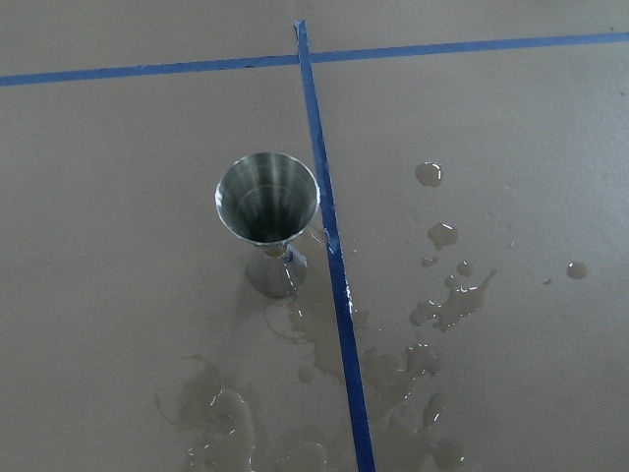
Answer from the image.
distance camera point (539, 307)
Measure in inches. 12.5
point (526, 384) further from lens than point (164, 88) no
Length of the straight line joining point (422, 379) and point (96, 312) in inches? 8.6
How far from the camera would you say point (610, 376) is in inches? 11.9
